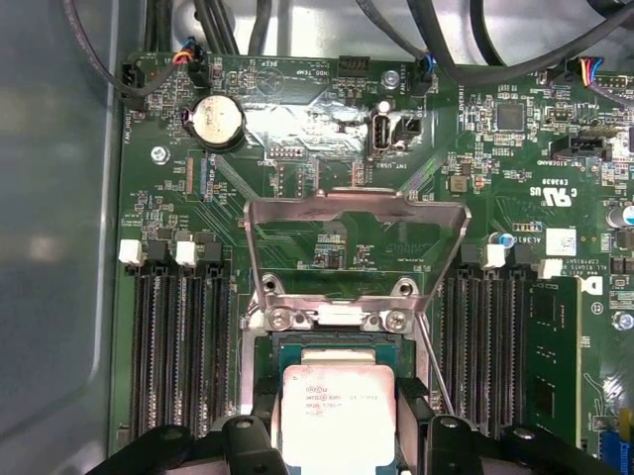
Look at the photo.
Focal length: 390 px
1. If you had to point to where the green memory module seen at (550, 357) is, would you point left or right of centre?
Right
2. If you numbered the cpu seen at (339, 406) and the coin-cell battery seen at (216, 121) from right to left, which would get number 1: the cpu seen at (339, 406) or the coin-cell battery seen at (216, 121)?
The cpu
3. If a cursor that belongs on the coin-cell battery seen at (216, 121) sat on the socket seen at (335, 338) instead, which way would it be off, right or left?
Right
